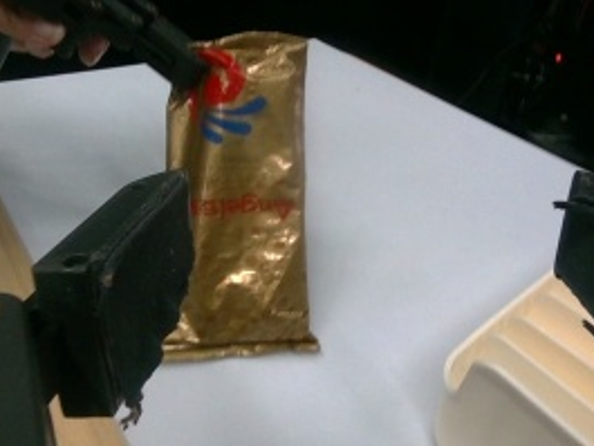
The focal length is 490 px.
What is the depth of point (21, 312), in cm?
6.0
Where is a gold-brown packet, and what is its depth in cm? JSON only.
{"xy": [236, 117], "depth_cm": 27.9}
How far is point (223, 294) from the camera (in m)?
0.28
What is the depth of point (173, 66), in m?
0.28
